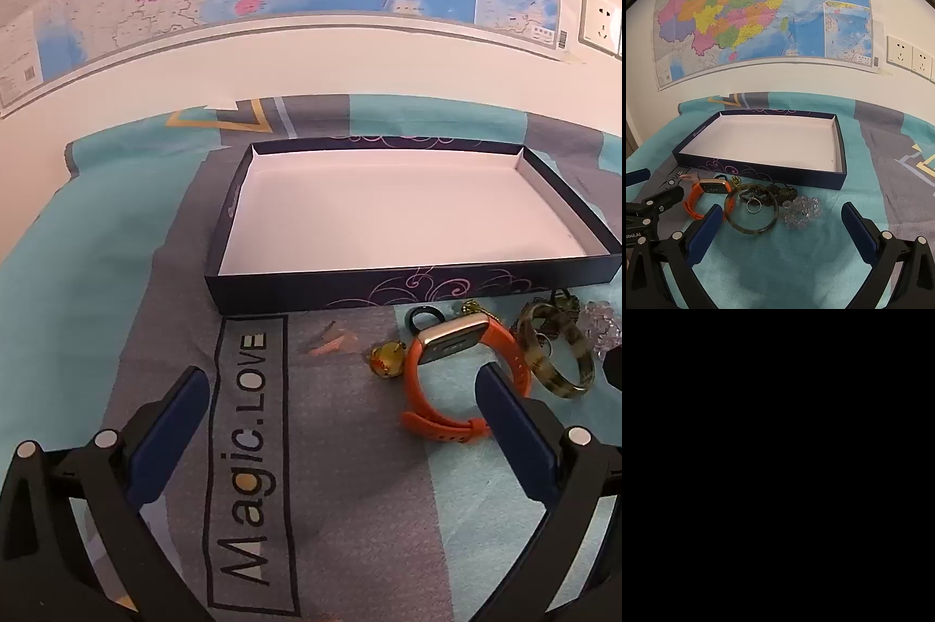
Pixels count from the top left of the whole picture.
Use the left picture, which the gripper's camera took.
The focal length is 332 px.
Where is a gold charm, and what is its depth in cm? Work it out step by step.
Pixel: (386, 359)
Opposite edges: (386, 340), (386, 378)
Size in pixels = 378 - 340 = 38 px
Real size ≈ 1.9 cm
Distance from the camera = focal length · real size / size in pixels = 332 · 1.9 / 38 = 16.6 cm
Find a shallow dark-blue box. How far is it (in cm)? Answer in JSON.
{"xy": [420, 286], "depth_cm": 18.4}
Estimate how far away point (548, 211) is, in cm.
27.3
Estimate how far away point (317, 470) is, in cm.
12.8
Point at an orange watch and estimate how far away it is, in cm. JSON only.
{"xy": [452, 357], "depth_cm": 17.0}
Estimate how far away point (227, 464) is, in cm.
12.6
